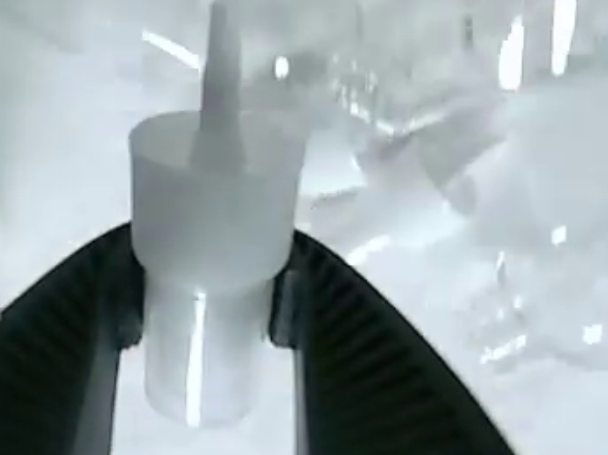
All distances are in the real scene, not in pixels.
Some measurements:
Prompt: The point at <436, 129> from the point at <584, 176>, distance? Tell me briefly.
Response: Around 0.036 metres.

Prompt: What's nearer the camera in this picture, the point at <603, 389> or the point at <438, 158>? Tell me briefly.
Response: Pretty sure it's the point at <438, 158>.

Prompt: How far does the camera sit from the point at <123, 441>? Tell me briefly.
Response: Looks like 0.262 metres.

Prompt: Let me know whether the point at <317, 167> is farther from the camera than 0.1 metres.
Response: Yes.

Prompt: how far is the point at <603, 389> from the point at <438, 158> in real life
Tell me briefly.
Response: Somewhere around 0.088 metres.

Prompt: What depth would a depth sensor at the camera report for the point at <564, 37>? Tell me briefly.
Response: About 0.169 metres.

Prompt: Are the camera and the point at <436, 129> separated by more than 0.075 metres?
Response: Yes.

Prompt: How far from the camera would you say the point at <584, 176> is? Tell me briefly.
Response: The camera is 0.189 metres from the point at <584, 176>.

